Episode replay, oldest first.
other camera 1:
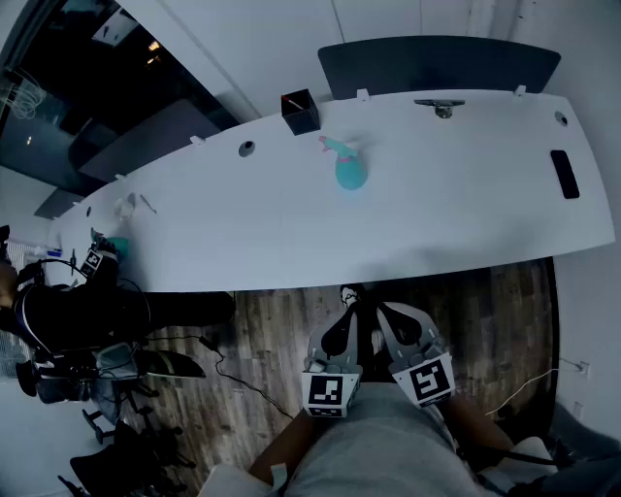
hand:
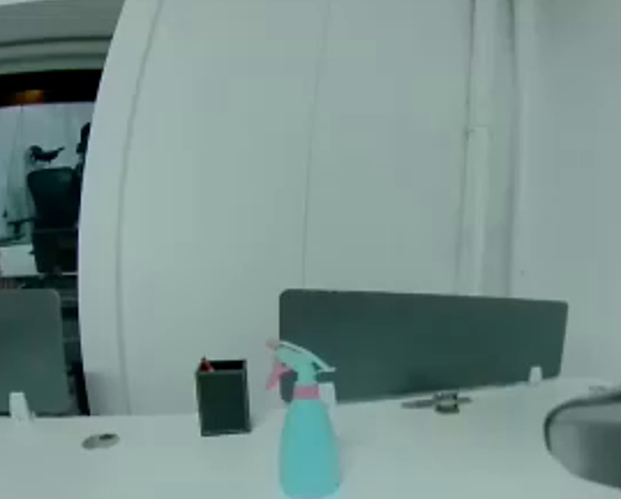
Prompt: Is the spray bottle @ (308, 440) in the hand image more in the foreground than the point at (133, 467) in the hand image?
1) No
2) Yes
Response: 2

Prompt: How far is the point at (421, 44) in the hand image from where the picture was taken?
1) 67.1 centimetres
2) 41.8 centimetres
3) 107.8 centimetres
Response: 3

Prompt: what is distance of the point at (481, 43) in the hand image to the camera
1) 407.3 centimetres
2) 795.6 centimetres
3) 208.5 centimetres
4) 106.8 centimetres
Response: 4

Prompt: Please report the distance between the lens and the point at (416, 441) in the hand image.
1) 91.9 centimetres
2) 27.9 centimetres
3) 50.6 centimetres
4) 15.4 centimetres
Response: 3

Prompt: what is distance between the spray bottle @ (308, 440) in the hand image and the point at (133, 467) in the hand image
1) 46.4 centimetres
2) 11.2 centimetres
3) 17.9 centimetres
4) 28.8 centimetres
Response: 4

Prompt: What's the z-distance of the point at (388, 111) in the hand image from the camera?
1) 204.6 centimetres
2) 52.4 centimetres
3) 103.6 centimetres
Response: 3

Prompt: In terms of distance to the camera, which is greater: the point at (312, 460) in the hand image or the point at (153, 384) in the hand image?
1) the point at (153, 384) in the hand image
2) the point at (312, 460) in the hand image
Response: 1

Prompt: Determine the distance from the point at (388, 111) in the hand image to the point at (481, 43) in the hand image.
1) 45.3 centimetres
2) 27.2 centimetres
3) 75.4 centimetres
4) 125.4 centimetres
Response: 1

